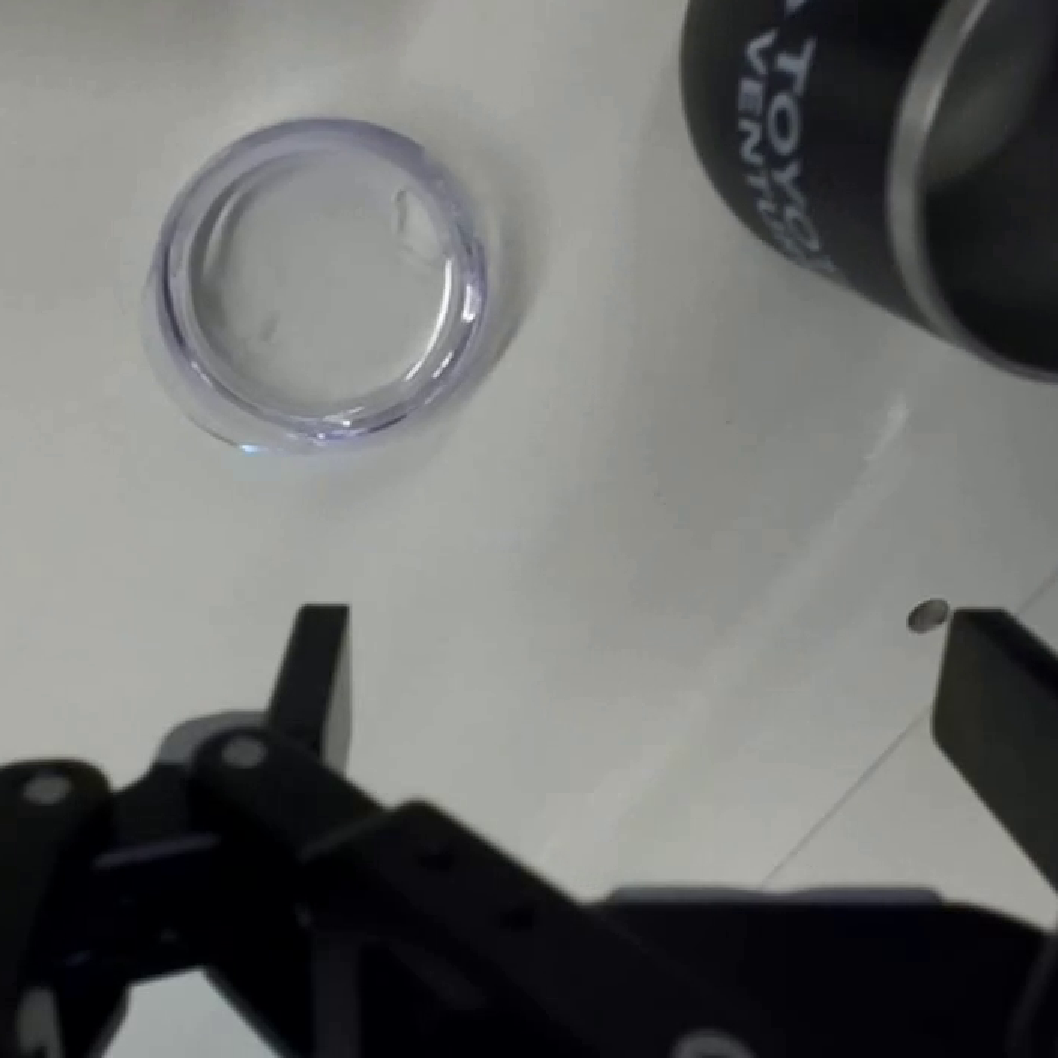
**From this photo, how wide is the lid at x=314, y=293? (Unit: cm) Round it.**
8 cm

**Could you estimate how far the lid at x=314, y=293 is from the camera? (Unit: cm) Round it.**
26 cm

